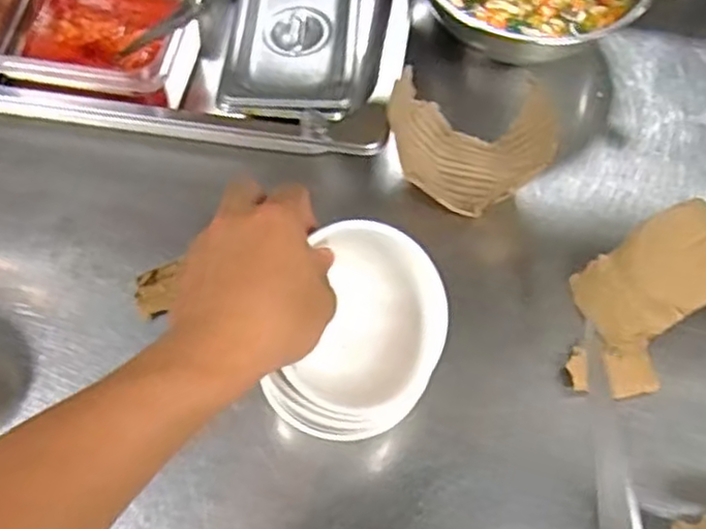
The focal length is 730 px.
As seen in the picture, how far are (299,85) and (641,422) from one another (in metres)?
0.362

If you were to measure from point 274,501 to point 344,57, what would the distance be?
348 mm

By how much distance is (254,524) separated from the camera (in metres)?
0.492

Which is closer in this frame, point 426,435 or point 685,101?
point 426,435

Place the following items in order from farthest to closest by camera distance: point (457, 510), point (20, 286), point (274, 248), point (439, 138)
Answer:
point (439, 138)
point (20, 286)
point (457, 510)
point (274, 248)

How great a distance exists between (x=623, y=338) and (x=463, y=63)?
316 mm

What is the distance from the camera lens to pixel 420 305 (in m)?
0.454

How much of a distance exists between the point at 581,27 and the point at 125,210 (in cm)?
41.0

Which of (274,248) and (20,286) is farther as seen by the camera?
(20,286)

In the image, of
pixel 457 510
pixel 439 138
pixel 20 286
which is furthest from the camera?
pixel 439 138

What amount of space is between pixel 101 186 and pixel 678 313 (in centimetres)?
46.2

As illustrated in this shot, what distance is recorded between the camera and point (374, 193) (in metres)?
0.640

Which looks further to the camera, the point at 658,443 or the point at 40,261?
the point at 40,261

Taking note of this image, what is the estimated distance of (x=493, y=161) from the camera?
2.033 ft

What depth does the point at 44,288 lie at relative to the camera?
0.564 m

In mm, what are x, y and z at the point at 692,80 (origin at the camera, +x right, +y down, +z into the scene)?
(306, -167, 667)

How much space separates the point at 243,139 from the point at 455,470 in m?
0.319

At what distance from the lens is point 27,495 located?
283 millimetres

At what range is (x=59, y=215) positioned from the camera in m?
0.598

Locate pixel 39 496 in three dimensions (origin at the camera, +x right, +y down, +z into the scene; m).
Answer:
(-0.123, 0.091, 0.286)

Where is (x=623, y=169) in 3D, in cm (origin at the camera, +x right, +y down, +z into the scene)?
(23.0, -8.0, 62.7)

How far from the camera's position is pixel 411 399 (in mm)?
457

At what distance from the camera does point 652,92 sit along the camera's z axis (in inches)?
25.95
